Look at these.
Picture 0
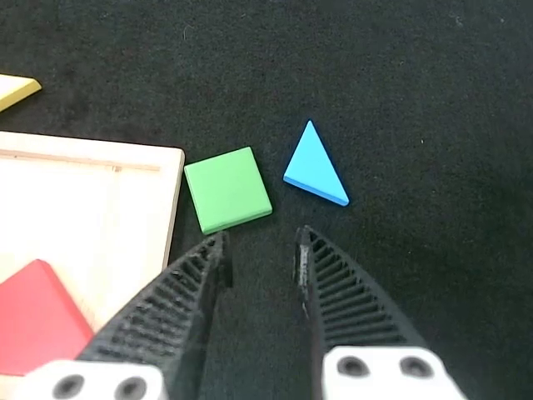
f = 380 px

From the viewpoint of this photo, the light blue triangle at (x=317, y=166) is 7 inches away.
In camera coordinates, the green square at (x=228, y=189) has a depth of 7 inches.
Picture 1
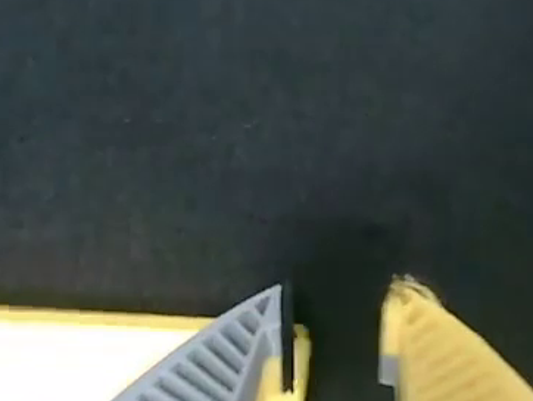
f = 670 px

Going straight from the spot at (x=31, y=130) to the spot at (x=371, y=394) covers 3 inches.
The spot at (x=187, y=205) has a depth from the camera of 5 inches.
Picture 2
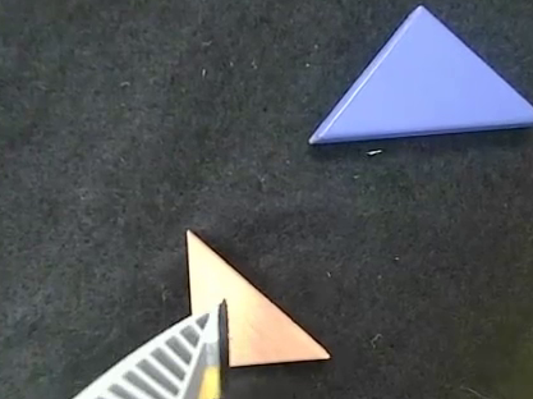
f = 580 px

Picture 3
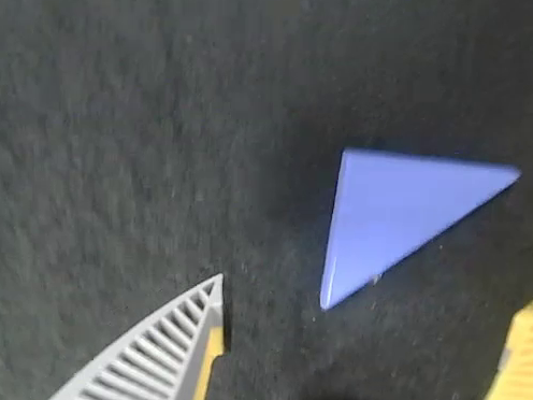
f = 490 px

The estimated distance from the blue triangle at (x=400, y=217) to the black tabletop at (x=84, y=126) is 4 inches.
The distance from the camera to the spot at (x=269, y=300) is 6 inches.
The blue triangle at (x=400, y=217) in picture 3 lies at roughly 5 inches from the camera.
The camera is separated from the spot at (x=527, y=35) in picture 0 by 9 inches.
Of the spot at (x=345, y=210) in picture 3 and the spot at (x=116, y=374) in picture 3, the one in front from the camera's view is the spot at (x=116, y=374) in picture 3.
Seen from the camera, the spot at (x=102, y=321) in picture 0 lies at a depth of 7 inches.
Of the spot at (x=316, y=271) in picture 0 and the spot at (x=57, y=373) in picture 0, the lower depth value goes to the spot at (x=57, y=373) in picture 0.
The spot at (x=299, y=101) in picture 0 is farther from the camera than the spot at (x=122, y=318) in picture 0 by 4 inches.
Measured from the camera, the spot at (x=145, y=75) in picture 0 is 9 inches away.
